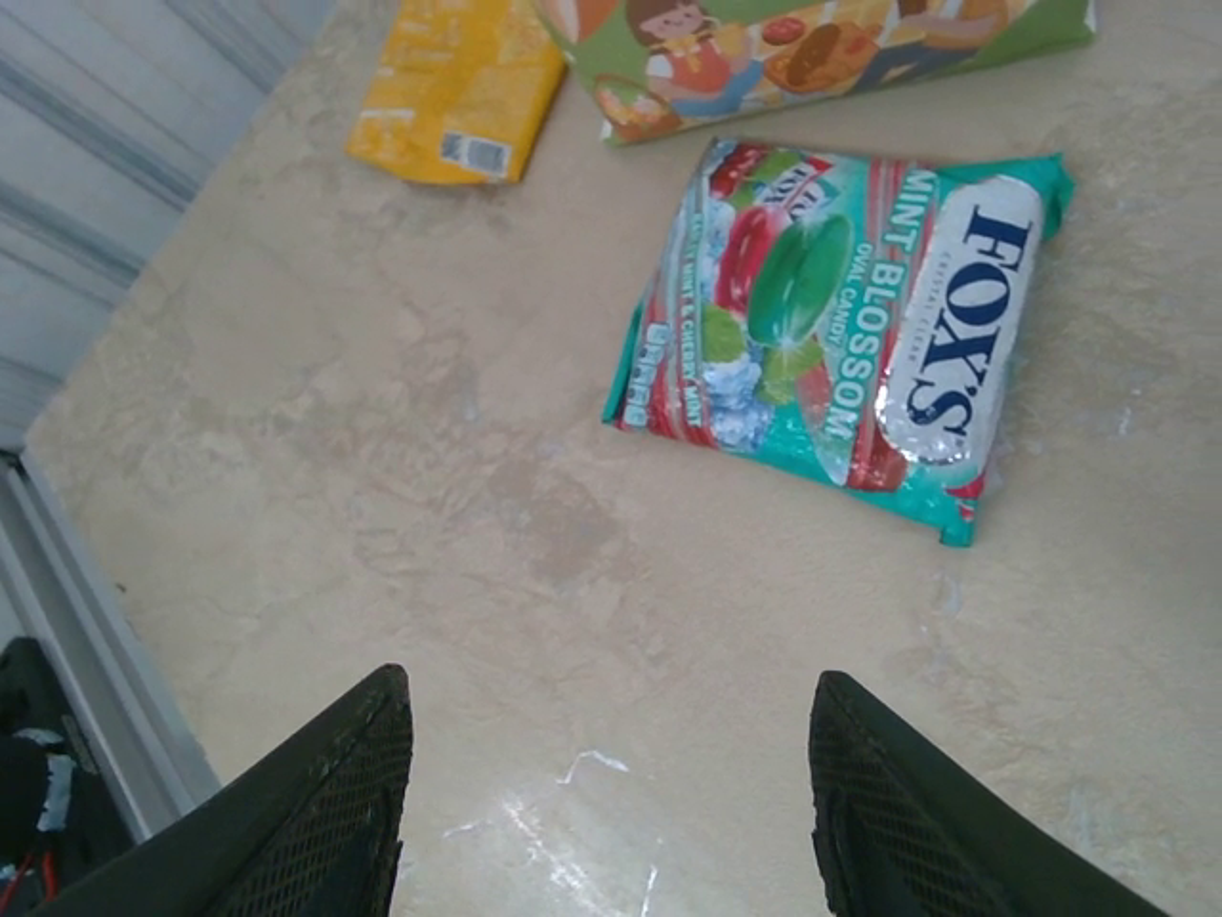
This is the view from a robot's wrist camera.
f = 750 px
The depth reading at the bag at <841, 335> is 25.6 centimetres.
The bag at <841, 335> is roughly 13.5 centimetres across.
